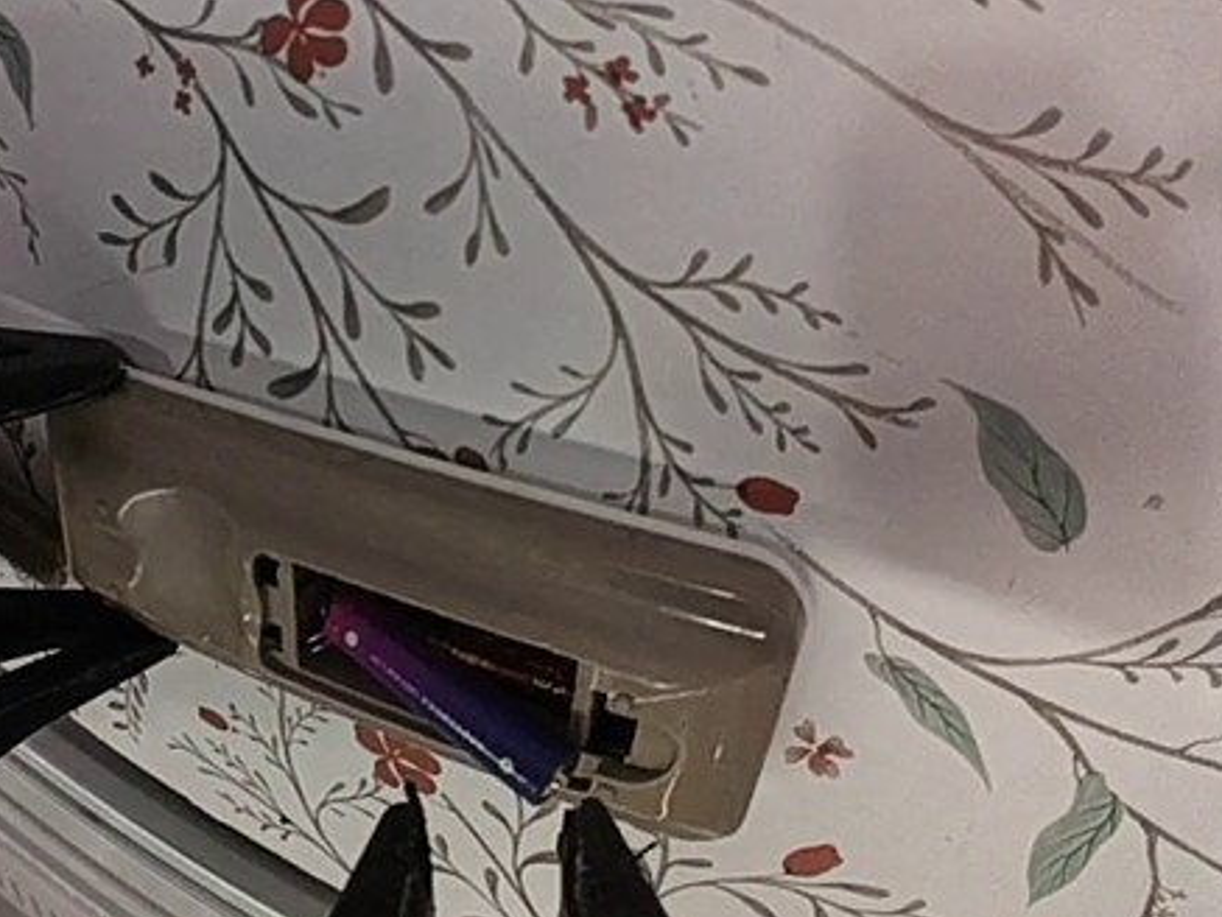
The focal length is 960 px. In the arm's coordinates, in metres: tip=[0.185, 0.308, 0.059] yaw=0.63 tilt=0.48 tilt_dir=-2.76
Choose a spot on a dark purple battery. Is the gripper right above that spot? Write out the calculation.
Dark purple battery: pixel (454, 697)
Spot straight below the gripper: (599, 675)
Error right in the image ≈ -0.020 m
Error up in the image ≈ -0.007 m
Image right, in the arm's axes = (cos(yaw), sin(yaw)) = (cos(0.63), sin(0.63)) = (0.808, 0.589)
Image up, in the arm's axes = (-sin(yaw), cos(yaw)) = (-0.589, 0.808)
Move = error right × image right + error up × image up = -0.020 × (0.808, 0.589) + (-0.007) × (-0.589, 0.808) = (-0.012, -0.017) m
Target = tip + move = (0.185, 0.308) + (-0.012, -0.017) = (0.173, 0.291) m
Length of the move = √((-0.012)² + (-0.017)²) = 0.021 m
Lined up (within 0.02 m)? 0.021 ≥ 0.02, so no
